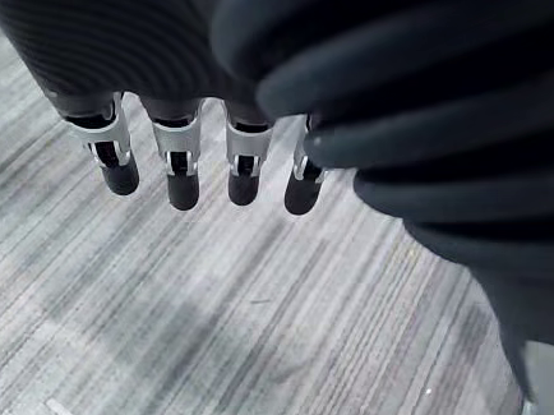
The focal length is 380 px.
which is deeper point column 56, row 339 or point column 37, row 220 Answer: Looking at point column 56, row 339 and point column 37, row 220, the one further back is point column 37, row 220.
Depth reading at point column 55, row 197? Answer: Point column 55, row 197 is at a depth of 0.633 m.
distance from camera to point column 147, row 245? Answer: In camera coordinates, point column 147, row 245 has a depth of 0.592 m.
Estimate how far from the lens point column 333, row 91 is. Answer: The scene depth at point column 333, row 91 is 0.095 m.
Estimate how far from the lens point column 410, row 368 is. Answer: Point column 410, row 368 sits 0.500 m from the camera.
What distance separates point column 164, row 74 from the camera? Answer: Point column 164, row 74 sits 0.129 m from the camera.
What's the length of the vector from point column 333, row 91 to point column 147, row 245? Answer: The real-world distance between point column 333, row 91 and point column 147, row 245 is approximately 0.550 m.
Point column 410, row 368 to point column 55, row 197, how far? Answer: The real-world distance between point column 410, row 368 and point column 55, row 197 is approximately 0.604 m.
